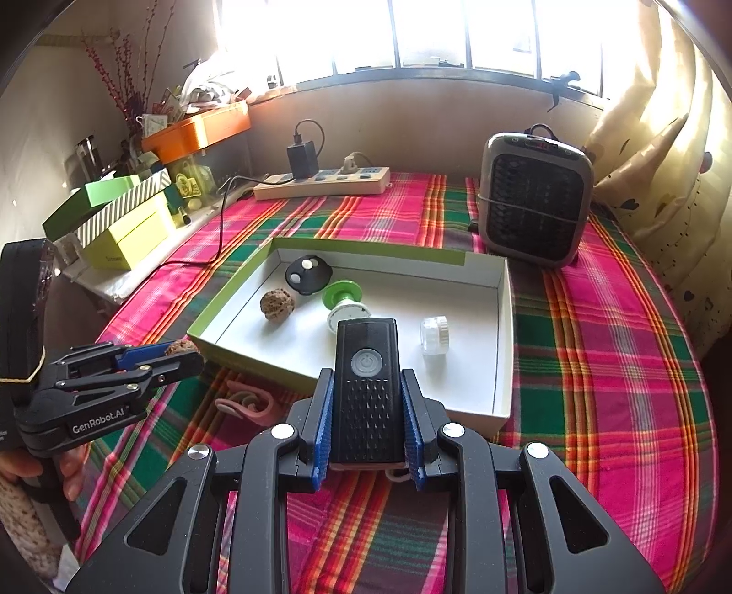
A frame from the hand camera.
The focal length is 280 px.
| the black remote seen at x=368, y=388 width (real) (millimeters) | 27 |
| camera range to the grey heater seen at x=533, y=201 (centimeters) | 21.8 |
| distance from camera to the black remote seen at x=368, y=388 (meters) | 0.107 |
